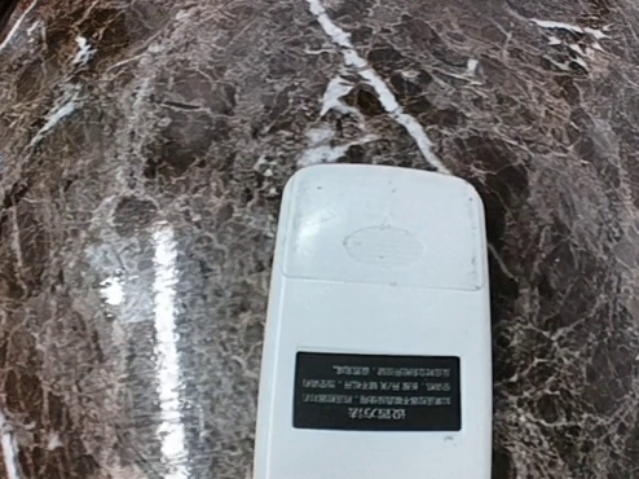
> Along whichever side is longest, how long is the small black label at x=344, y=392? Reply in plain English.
Roughly 3.6 centimetres at its longest.
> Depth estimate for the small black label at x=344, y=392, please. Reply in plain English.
The depth is 9.5 centimetres.
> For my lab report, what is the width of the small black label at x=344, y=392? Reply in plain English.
It measures about 1.6 centimetres.
